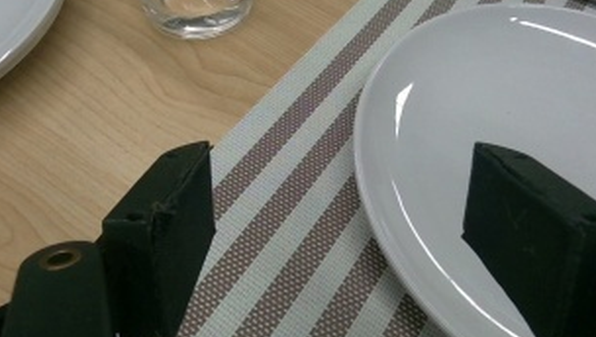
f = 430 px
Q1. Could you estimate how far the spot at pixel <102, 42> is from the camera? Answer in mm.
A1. 232 millimetres.

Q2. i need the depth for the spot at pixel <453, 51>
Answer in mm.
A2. 221 millimetres.

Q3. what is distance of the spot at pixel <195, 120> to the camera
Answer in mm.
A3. 208 millimetres.

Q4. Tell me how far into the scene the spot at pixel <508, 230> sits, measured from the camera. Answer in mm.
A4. 84 millimetres.

